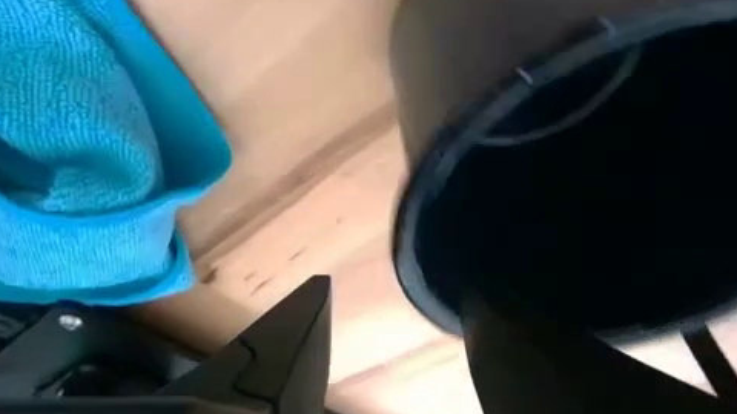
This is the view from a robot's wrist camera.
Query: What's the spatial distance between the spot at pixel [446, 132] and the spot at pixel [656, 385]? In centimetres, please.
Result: approx. 4.6 centimetres
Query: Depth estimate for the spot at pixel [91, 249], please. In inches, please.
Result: approx. 6.5 inches
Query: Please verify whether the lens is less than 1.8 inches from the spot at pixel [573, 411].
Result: no
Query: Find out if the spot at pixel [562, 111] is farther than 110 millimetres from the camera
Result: yes
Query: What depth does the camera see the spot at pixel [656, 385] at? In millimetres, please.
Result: approx. 62 millimetres
